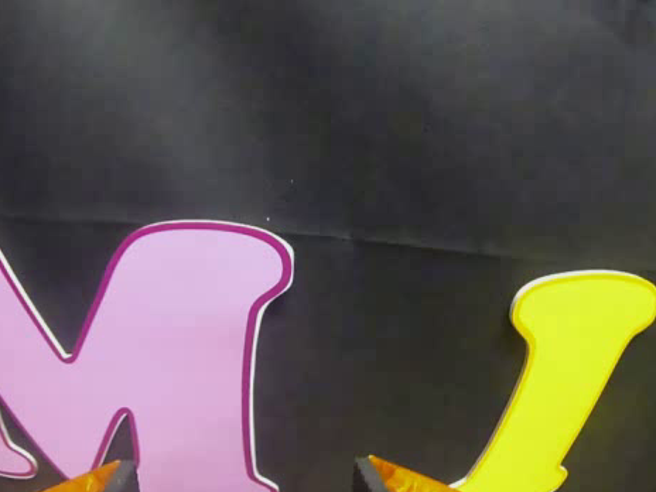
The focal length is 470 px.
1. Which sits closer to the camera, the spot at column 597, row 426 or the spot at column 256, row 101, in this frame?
the spot at column 256, row 101
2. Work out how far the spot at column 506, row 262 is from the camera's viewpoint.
30.7 cm
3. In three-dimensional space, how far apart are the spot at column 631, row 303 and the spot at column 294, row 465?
32.1 cm
